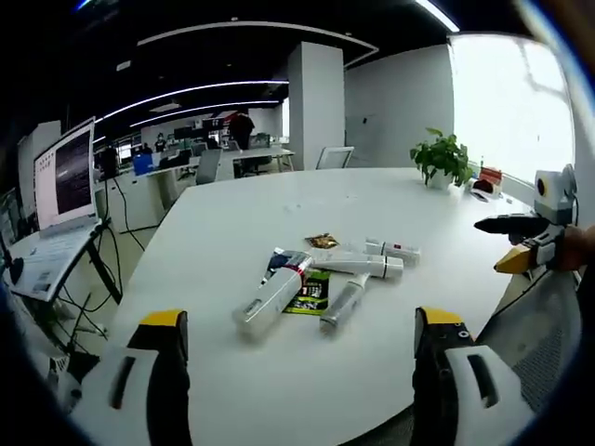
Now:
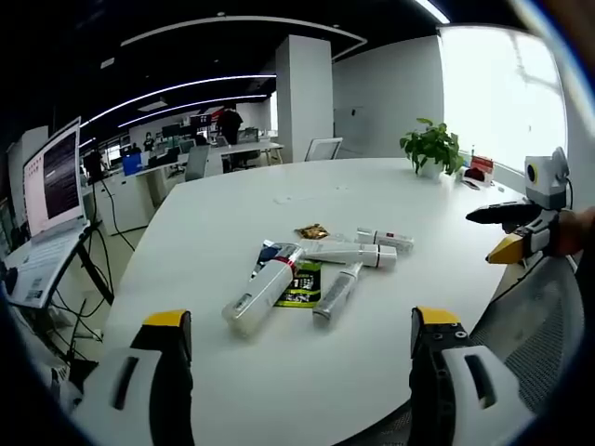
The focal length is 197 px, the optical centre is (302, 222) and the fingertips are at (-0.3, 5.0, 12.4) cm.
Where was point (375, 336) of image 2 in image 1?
[379, 344]
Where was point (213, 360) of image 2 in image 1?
[218, 361]
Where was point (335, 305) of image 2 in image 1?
[342, 313]
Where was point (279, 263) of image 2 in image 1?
[289, 271]
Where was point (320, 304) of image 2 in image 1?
[327, 312]
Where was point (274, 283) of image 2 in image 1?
[283, 290]
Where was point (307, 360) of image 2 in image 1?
[312, 365]
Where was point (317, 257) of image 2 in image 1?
[326, 266]
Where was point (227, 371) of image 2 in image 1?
[233, 372]
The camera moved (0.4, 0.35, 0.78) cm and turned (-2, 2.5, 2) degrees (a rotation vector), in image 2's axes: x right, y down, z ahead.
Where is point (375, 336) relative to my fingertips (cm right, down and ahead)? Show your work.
In image 1: (379, 344)
Lens distortion: too large to triangulate
Estimated depth ≈ 21.2 cm
Right of the camera ≈ 9.5 cm
Down from the camera ≈ 14.9 cm
Offset = (right, down, depth) − fingertips = (9.5, 14.9, 21.2) − (-0.3, 5.0, 12.4) = (9.8, 9.9, 8.8) cm
Between the fingers? no
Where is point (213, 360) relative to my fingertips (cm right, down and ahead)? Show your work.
In image 1: (218, 361)
Lens distortion: too large to triangulate
Estimated depth ≈ 18.3 cm
Right of the camera ≈ -11.1 cm
Down from the camera ≈ 17.3 cm
Offset = (right, down, depth) − fingertips = (-11.1, 17.3, 18.3) − (-0.3, 5.0, 12.4) = (-10.8, 12.3, 5.9) cm
Between the fingers? no
